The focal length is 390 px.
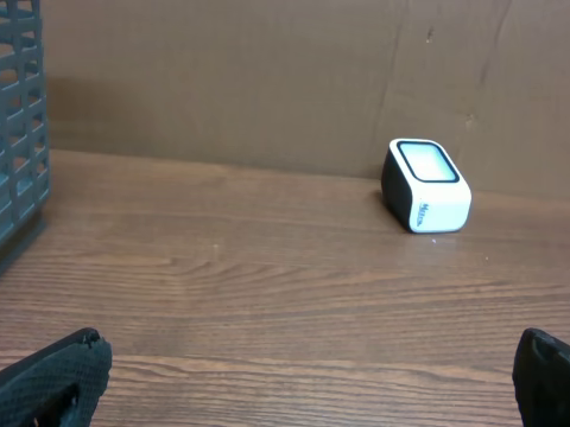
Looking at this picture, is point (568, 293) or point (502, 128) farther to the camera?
point (502, 128)

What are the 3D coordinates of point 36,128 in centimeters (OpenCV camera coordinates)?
(-22.8, -7.8, 36.3)

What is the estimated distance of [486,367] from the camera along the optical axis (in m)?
0.313

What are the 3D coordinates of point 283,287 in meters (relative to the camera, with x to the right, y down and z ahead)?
(-0.001, 0.073, 0.379)

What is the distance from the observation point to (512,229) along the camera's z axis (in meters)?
0.538

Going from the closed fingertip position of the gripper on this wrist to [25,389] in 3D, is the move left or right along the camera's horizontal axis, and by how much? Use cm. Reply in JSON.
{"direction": "left", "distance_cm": 4.9}

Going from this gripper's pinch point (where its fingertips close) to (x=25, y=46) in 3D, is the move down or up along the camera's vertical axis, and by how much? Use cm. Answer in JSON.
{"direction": "up", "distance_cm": 17.4}

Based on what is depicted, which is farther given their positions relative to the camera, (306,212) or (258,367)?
(306,212)

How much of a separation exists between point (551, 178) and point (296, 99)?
18.28 inches

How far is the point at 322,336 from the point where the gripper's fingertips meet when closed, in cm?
24.5

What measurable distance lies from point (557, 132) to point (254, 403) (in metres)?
0.633

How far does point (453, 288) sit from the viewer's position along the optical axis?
404 mm

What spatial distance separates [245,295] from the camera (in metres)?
0.363

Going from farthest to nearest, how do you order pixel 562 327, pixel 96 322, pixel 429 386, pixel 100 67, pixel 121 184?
pixel 100 67
pixel 121 184
pixel 562 327
pixel 96 322
pixel 429 386

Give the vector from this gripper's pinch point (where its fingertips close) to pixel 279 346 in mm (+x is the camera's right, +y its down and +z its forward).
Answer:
(-8, 74, 218)

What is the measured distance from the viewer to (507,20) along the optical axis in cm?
52.6

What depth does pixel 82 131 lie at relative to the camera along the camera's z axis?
613 millimetres

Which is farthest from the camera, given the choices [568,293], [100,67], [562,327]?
[100,67]

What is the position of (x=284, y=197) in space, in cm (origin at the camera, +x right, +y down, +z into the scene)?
(0.0, -2.3, 54.6)

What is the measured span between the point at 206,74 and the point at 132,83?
4.33 inches

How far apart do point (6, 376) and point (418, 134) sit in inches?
24.40

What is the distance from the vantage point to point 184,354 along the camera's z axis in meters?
0.299

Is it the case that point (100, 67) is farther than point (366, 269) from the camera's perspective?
Yes

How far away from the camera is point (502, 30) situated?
1.745ft

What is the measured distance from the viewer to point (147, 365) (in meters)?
0.286

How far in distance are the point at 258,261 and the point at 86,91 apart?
15.45 inches
